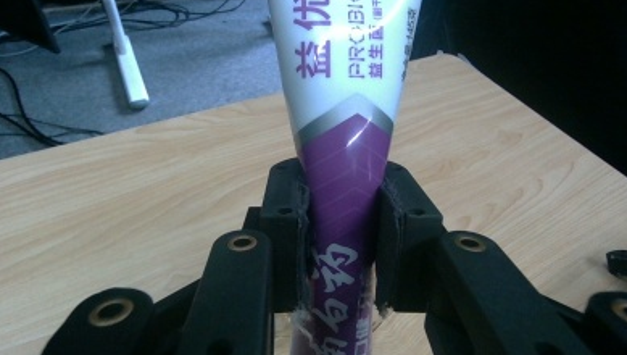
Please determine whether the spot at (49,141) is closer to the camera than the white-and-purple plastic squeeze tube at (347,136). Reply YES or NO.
NO
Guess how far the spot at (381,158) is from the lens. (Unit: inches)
3.3
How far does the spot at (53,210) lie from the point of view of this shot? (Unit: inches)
11.5
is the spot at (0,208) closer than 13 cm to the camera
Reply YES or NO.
NO
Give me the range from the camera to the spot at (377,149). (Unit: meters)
0.083
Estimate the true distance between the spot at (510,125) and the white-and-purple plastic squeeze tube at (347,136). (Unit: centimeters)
45.0
